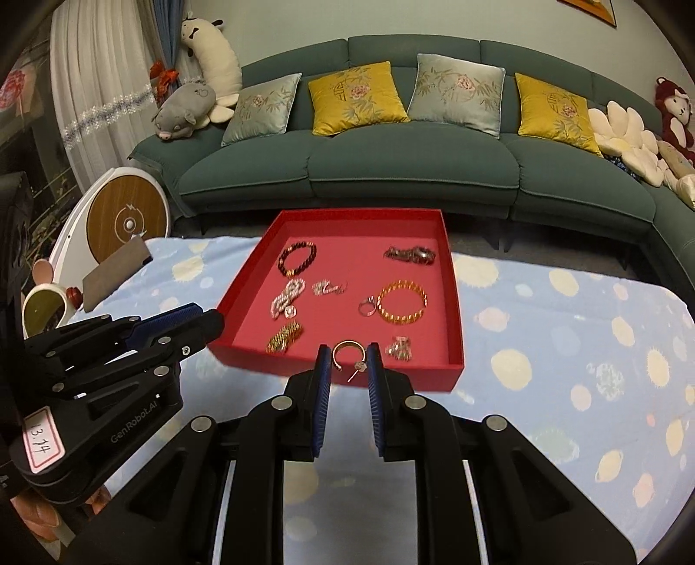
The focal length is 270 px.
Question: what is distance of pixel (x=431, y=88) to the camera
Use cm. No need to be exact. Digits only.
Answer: 90

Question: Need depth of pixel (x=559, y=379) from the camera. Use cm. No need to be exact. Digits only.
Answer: 19

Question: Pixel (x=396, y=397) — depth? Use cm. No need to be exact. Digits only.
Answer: 9

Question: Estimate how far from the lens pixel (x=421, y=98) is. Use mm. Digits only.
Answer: 943

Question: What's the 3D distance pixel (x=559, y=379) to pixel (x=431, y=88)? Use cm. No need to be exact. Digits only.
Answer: 119

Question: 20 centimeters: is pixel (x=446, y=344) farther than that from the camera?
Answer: yep

